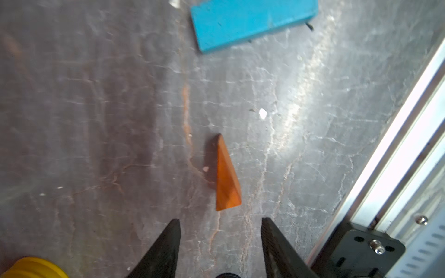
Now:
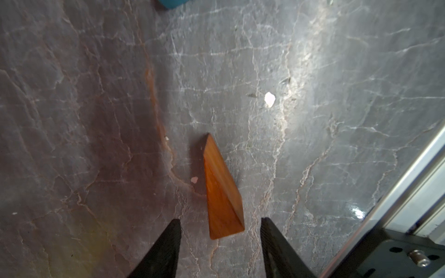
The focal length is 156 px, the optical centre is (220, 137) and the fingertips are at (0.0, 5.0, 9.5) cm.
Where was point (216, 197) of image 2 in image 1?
[225, 178]
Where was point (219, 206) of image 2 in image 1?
[227, 184]
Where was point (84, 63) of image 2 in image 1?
[144, 80]
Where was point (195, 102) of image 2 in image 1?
[213, 111]
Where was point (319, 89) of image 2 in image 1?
[295, 109]
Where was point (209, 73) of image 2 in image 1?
[224, 94]
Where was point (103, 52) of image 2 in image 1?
[159, 75]
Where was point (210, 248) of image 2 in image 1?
[211, 231]
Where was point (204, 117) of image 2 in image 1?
[218, 122]
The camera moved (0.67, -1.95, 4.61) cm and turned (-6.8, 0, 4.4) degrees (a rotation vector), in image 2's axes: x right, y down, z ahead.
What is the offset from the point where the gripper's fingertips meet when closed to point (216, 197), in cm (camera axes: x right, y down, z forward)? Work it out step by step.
Same point in image 1: (225, 178)
Lens distortion: small
Without the rotation = (225, 178) rotated by (6.8, 0, -4.4) degrees = (227, 158)
Disparity in y = 158 - 197 = -39 px
Pixels from centre = 158 - 137 = 21 px
Depth = (focal length · move down - pixels from centre · move ahead) / disparity = (156 · (-1.95) - 21 · 4.61) / (-39) = (-304.2 - 96.81) / (-39) = -401.01 / (-39) = 10.3 cm
Right of the camera ≈ -0.3 cm
Down from the camera ≈ 3.7 cm
From the fingertips = (right, down, depth) - fingertips = (-0.3, 3.7, 10.3) - (0.0, 5.0, 9.5) = (-0.3, -1.3, 0.8) cm
Between the fingers? maybe
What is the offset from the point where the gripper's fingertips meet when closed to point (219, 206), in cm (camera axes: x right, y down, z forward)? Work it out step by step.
Same point in image 1: (227, 184)
Lens distortion: small
Without the rotation = (227, 184) rotated by (6.8, 0, -4.4) degrees = (230, 164)
Disparity in y = 164 - 206 = -42 px
Pixels from centre = 164 - 137 = 27 px
Depth = (focal length · move down - pixels from centre · move ahead) / disparity = (156 · (-1.95) - 27 · 4.61) / (-42) = (-304.2 - 124.47) / (-42) = -428.67 / (-42) = 10.2 cm
Right of the camera ≈ -0.1 cm
Down from the camera ≈ 4.2 cm
From the fingertips = (right, down, depth) - fingertips = (-0.1, 4.2, 10.2) - (0.0, 5.0, 9.5) = (-0.1, -0.8, 0.7) cm
Between the fingers? maybe
